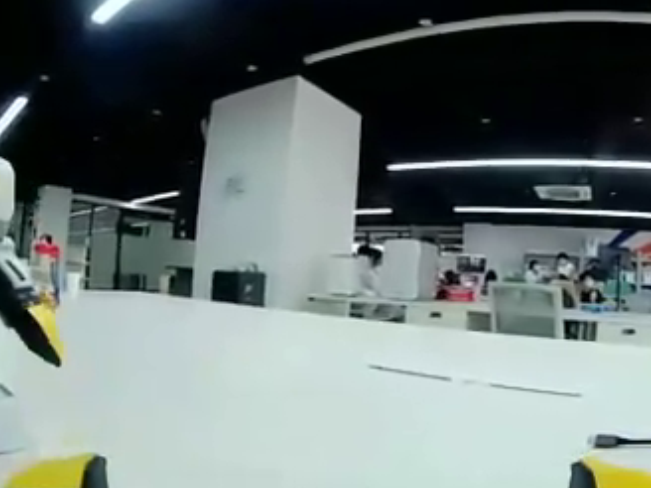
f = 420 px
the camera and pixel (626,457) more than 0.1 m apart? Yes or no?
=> Yes
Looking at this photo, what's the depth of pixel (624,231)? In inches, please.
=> 187.6 in
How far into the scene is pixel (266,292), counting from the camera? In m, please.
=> 3.363 m
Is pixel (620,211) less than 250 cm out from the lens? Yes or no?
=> No
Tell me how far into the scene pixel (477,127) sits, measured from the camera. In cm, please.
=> 441.6 cm
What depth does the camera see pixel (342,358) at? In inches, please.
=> 25.2 in
